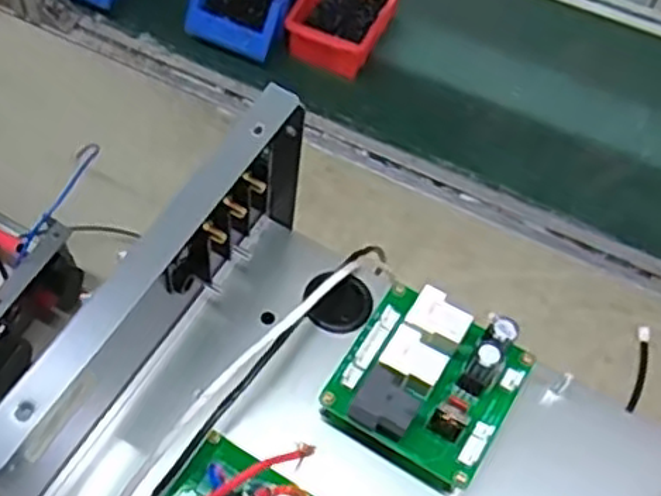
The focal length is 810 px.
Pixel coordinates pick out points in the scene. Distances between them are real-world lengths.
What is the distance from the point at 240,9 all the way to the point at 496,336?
23.83 inches

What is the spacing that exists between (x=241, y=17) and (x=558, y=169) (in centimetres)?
38.4

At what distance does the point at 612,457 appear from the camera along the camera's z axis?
1.614 ft

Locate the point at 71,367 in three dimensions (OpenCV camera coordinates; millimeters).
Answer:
(-111, 51, 331)

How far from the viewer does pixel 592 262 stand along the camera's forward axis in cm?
84.1

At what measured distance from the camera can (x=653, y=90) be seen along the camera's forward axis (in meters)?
0.955

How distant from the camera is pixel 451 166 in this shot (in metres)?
0.900

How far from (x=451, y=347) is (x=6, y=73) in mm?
659

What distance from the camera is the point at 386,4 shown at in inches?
37.47

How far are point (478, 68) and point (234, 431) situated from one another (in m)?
0.621

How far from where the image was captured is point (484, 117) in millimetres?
934

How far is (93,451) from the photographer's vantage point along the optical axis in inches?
17.54

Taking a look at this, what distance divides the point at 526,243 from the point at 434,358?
1.379 ft

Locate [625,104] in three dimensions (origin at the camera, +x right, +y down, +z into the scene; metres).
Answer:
(0.312, -0.152, 0.945)

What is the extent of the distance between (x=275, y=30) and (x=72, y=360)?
655 millimetres

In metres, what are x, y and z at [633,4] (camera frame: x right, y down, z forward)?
(0.359, -0.291, 1.067)

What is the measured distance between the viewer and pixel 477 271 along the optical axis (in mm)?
818

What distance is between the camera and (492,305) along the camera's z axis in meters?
0.806
